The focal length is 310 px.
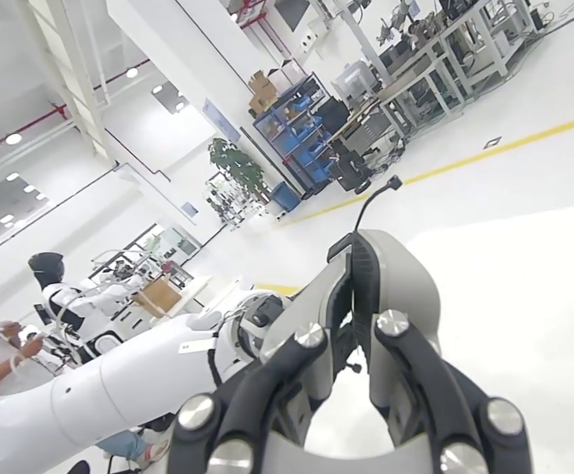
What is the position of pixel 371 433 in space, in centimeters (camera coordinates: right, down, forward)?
(11.2, 25.9, 37.4)

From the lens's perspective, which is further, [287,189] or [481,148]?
[287,189]

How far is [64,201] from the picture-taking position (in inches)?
262.47

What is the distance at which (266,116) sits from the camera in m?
4.952

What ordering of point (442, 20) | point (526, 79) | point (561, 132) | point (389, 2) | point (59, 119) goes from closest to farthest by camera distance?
point (561, 132), point (526, 79), point (442, 20), point (389, 2), point (59, 119)

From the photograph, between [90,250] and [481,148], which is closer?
[481,148]

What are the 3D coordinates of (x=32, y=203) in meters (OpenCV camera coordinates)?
(-4.406, -0.561, 6.640)

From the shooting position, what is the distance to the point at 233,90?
520.7 centimetres

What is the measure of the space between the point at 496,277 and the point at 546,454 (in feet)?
0.814

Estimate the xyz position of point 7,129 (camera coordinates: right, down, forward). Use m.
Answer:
(-4.697, -1.839, 6.589)

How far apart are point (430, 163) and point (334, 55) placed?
3.566 metres

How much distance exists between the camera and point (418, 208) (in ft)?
7.742

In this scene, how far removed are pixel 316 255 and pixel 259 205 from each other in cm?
331.1

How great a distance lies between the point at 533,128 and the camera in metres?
1.942

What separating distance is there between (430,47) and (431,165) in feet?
5.315

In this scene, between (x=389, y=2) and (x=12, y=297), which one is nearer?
(x=389, y=2)

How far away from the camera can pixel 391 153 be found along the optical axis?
3.837 m

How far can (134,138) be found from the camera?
7.056m

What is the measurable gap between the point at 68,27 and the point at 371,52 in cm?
449.2

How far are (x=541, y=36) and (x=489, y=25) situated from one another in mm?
786

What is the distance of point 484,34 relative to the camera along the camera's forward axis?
9.645ft

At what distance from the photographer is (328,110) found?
455.2 centimetres

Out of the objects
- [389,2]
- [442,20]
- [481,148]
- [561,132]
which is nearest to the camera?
[561,132]
